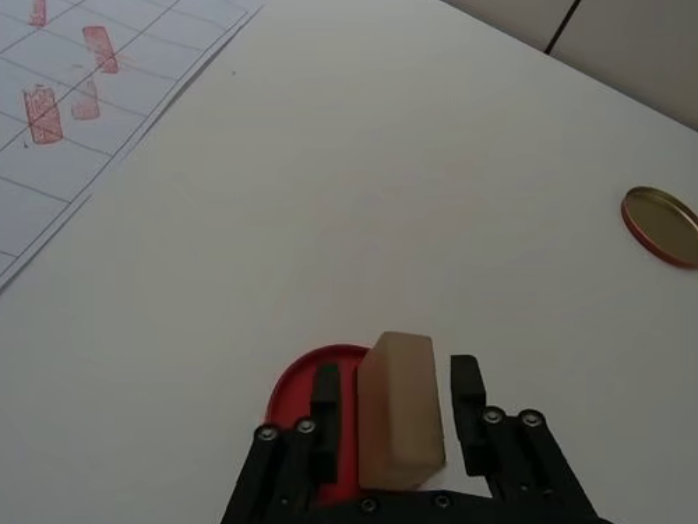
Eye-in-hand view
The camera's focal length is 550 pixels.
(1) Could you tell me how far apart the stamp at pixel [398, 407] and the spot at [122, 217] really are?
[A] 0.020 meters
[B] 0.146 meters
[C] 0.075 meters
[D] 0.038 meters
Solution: B
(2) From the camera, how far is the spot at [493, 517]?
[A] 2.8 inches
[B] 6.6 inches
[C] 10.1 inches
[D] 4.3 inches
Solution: D
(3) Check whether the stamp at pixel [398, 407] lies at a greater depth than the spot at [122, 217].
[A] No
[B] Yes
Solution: A
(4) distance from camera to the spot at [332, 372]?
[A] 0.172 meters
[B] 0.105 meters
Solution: A
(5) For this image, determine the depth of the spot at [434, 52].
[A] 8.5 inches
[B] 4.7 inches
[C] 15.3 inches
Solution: C
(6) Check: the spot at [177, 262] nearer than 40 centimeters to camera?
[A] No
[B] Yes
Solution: B
